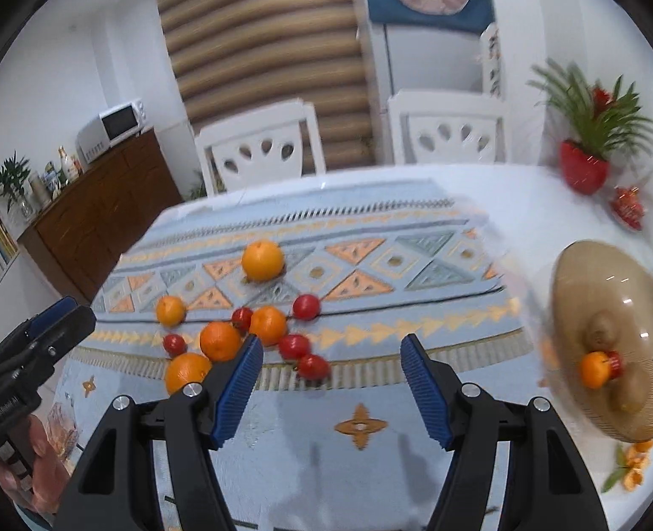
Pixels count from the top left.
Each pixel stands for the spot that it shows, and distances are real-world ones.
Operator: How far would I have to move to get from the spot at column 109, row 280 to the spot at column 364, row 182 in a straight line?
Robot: Best guess: 59.6 cm.
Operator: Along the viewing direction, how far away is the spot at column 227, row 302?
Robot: I'd say 33.0 cm.
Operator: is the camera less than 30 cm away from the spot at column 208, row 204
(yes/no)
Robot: No
